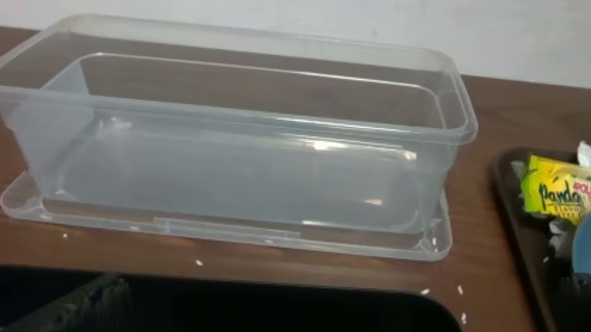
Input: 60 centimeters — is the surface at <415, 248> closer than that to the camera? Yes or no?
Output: Yes
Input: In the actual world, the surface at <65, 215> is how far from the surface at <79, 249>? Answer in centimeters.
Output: 3.6
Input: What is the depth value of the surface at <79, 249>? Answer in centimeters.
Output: 32.7
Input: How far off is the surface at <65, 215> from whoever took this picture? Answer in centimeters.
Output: 34.8
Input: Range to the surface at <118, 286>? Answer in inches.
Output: 3.8
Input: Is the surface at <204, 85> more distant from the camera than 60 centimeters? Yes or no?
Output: No
